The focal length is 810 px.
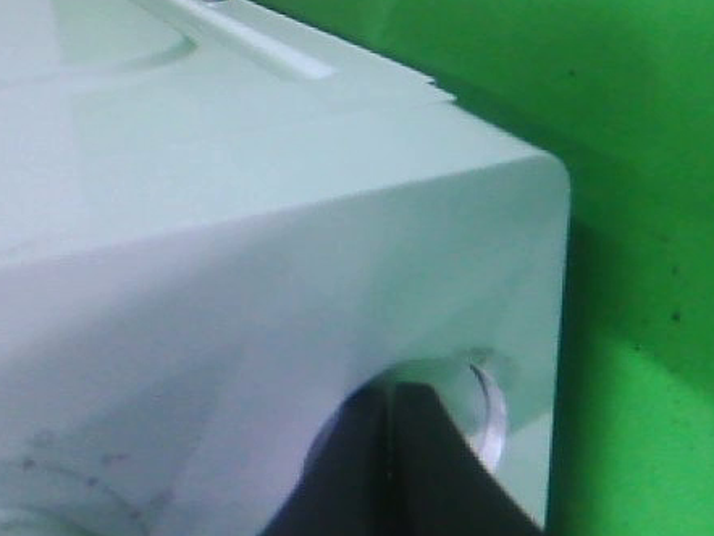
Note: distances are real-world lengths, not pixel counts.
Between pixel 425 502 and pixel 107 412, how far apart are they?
39mm

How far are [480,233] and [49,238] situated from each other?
5.7 centimetres

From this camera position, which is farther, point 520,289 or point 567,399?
point 567,399

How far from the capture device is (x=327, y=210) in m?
0.102

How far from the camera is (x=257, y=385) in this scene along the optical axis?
4.11 inches

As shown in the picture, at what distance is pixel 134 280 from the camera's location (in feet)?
0.306

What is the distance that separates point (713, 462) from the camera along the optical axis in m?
0.125

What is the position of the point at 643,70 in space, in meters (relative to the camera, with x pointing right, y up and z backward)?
(0.044, 0.030, -0.123)

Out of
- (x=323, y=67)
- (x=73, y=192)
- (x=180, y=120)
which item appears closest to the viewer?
(x=73, y=192)

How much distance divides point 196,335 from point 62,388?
16mm

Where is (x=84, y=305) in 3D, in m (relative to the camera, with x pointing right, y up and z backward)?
(-0.031, -0.004, -0.092)

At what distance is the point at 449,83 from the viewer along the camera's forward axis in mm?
168

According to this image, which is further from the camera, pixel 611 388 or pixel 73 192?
pixel 611 388

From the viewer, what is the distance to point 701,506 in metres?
0.129

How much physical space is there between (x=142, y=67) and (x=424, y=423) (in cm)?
9.4

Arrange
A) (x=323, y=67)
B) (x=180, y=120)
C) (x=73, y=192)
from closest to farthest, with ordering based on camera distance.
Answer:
(x=73, y=192)
(x=180, y=120)
(x=323, y=67)

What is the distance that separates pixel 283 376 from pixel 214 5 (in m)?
0.145

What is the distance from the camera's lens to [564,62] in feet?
0.453

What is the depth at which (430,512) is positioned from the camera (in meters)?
0.084

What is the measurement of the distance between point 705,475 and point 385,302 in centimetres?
6.0

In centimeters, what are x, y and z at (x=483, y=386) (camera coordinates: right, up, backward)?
(1.9, -1.8, -12.3)

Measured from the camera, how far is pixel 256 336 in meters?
0.102

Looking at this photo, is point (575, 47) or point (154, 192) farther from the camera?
point (575, 47)
